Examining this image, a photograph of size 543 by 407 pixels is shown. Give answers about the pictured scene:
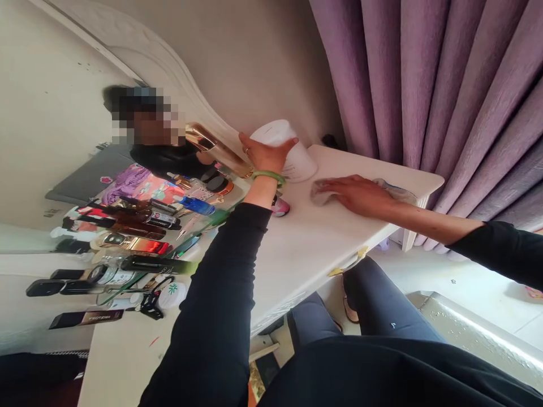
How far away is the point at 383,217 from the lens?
0.939ft

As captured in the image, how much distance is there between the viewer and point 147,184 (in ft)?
6.673

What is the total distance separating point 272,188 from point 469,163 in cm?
33.4

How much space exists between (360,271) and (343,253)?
0.251 meters

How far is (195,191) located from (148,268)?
9.29 inches

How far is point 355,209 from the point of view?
0.321m

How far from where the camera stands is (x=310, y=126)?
542mm

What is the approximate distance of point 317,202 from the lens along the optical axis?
15.64 inches

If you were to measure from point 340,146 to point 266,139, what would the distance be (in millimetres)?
350

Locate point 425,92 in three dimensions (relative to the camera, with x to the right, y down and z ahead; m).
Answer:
(0.229, -0.218, 0.247)

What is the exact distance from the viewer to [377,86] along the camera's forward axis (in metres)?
0.294

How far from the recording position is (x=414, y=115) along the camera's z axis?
276 millimetres

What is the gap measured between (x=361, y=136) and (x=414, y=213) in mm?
302

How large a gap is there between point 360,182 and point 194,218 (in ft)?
1.282

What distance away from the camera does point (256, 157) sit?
0.349 m

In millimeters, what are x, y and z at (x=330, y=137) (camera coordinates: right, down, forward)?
(198, -290, 575)

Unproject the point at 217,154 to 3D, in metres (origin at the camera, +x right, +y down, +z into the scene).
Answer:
(-0.112, -0.134, 0.378)

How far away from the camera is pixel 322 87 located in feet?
1.632
